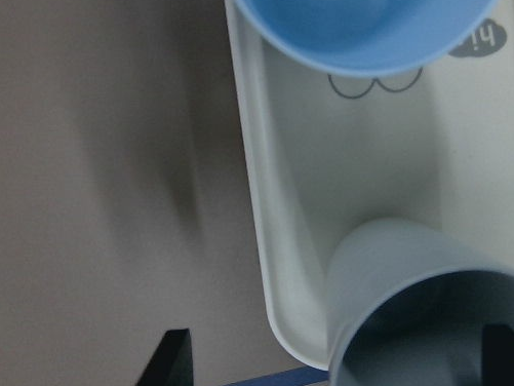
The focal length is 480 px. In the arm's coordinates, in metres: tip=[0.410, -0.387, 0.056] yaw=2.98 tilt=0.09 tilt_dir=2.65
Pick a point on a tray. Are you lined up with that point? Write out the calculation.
Tray: at (275, 228)
Going straight down, the gripper lands at: (334, 337)
Gap right in the picture ≈ -0.017 m
Gap up in the picture ≈ 0.023 m
Picture right, in the arm's axes = (cos(yaw), sin(yaw)) = (cos(2.98), sin(2.98)) = (-0.987, 0.161)
Picture up, in the arm's axes = (-sin(yaw), cos(yaw)) = (-0.161, -0.987)
Move = gap right × picture right + gap up × picture up = -0.017 × (-0.987, 0.161) + 0.023 × (-0.161, -0.987) = (0.013, -0.025) m
New position = tip + move = (0.410, -0.387) + (0.013, -0.025) = (0.423, -0.412) m
Length of the move = √(0.013² + (-0.025)²) = 0.028 m
Lined up (within 0.02 m)? 0.028 ≥ 0.02, so no
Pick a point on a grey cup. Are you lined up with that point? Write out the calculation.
Grey cup: at (428, 331)
Going straight down, the gripper lands at: (334, 337)
Gap right in the picture ≈ 0.048 m
Gap up in the picture ≈ -0.023 m
Picture right, in the arm's axes = (cos(yaw), sin(yaw)) = (cos(2.98), sin(2.98)) = (-0.987, 0.161)
Picture up, in the arm's axes = (-sin(yaw), cos(yaw)) = (-0.161, -0.987)
Move = gap right × picture right + gap up × picture up = 0.048 × (-0.987, 0.161) + (-0.023) × (-0.161, -0.987) = (-0.044, 0.030) m
New position = tip + move = (0.410, -0.387) + (-0.044, 0.030) = (0.366, -0.357) m
Length of the move = √((-0.044)² + 0.030²) = 0.053 m
Lined up (within 0.02 m)? 0.053 ≥ 0.02, so no
